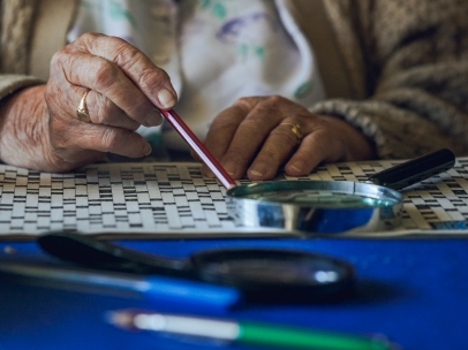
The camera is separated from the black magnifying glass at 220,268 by 66.2 cm.
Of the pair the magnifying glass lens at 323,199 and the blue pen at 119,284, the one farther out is the magnifying glass lens.
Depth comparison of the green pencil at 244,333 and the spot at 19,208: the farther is the spot at 19,208.
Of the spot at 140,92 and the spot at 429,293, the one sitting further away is the spot at 140,92.
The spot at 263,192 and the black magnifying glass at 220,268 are 18.3 cm apart.
